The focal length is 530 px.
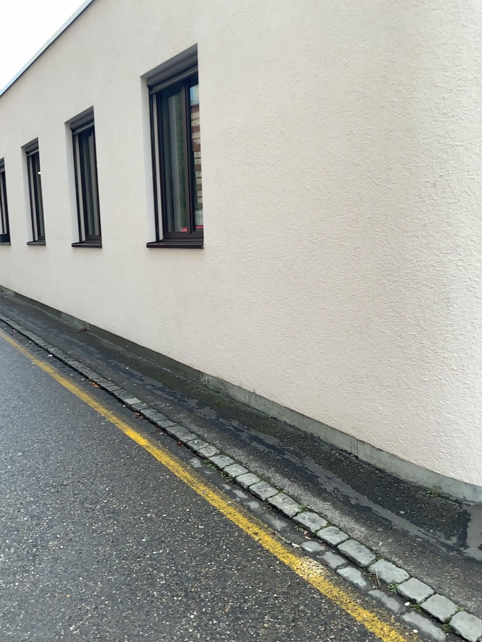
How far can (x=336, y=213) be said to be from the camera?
11.3ft

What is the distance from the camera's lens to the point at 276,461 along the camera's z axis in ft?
11.8

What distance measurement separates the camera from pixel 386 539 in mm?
2756

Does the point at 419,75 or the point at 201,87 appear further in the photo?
the point at 201,87

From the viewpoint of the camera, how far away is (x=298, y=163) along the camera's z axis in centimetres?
369

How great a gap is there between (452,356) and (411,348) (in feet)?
0.80

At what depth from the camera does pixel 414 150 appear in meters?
2.96

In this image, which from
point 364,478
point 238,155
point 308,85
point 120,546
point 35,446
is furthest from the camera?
point 238,155

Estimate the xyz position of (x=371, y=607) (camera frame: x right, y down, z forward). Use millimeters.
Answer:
(562, 1253, 2281)

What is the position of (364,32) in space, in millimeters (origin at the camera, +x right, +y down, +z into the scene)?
(725, -1646, 3121)

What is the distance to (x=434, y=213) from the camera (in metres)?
2.93

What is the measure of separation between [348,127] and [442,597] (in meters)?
2.58

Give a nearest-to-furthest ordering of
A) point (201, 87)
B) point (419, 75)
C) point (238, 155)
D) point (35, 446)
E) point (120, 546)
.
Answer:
point (120, 546) < point (419, 75) < point (35, 446) < point (238, 155) < point (201, 87)

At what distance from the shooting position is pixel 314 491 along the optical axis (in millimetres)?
3209

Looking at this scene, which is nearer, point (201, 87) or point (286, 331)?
point (286, 331)

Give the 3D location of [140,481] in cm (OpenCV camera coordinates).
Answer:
(-62, 105, 335)

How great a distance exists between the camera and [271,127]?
3.89m

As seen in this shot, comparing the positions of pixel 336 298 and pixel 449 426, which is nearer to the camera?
pixel 449 426

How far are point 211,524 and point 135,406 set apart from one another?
6.55ft

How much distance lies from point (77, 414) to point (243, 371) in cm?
143

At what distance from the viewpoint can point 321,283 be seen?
11.9 ft

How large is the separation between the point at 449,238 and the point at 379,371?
0.92 meters

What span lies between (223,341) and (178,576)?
2.46 meters
